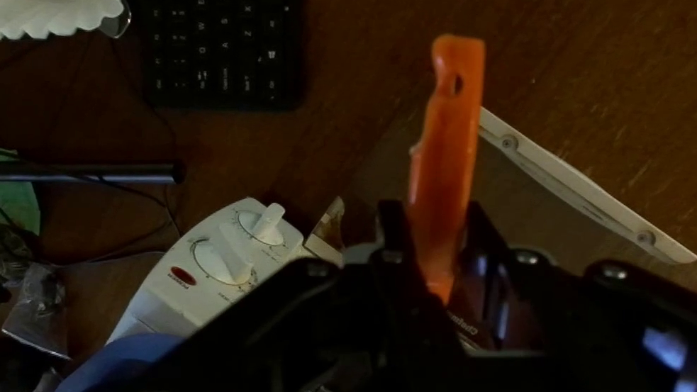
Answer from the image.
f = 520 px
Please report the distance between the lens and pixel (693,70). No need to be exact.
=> Around 39 centimeters
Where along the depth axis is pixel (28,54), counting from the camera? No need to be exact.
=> Around 47 centimeters
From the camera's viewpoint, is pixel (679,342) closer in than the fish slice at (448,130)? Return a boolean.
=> True
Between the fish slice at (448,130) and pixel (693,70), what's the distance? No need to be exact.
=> Around 34 centimeters
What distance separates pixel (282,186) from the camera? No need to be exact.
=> Around 46 centimeters
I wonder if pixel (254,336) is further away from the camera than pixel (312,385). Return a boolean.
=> False
